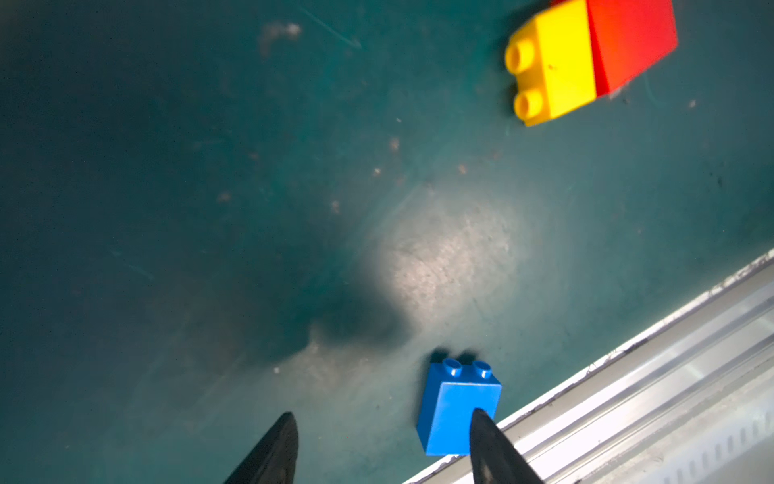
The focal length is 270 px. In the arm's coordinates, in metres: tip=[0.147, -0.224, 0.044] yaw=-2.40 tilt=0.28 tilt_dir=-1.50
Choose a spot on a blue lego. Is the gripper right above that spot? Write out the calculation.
Blue lego: pixel (456, 408)
Going straight down, the gripper lands at: (366, 349)
Offset right in the picture ≈ 0.041 m
Offset up in the picture ≈ -0.024 m
Picture right, in the arm's axes = (cos(yaw), sin(yaw)) = (cos(-2.40), sin(-2.40)) = (-0.737, -0.675)
Picture up, in the arm's axes = (-sin(yaw), cos(yaw)) = (0.675, -0.737)
Move = offset right × picture right + offset up × picture up = 0.041 × (-0.737, -0.675) + (-0.024) × (0.675, -0.737) = (-0.046, -0.010) m
New position = tip + move = (0.147, -0.224) + (-0.046, -0.010) = (0.101, -0.234) m
Distance to move = √((-0.046)² + (-0.010)²) = 0.047 m
Lined up (within 0.02 m)? 0.047 ≥ 0.02, so no
